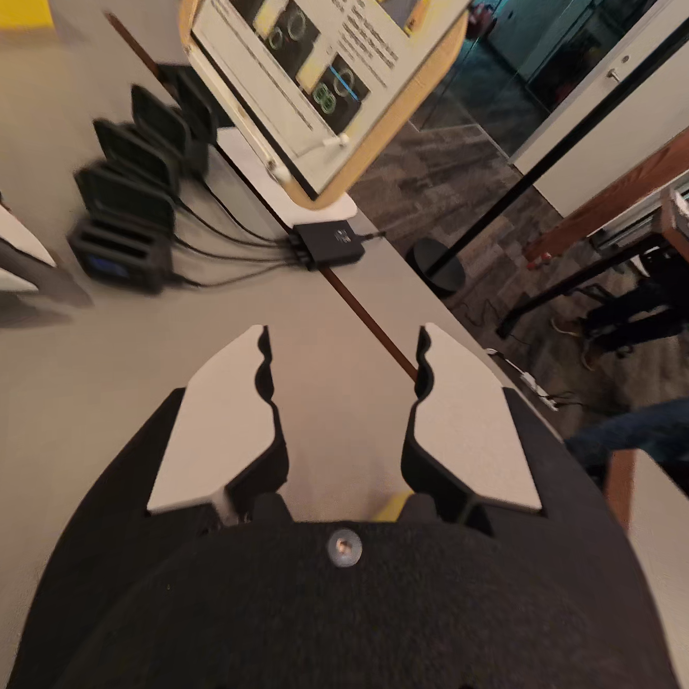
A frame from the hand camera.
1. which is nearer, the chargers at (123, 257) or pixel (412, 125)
the chargers at (123, 257)
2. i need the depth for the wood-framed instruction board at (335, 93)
0.304 m
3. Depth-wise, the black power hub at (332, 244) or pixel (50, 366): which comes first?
pixel (50, 366)
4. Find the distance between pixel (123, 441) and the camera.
0.260 m
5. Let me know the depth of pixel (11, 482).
0.221 m
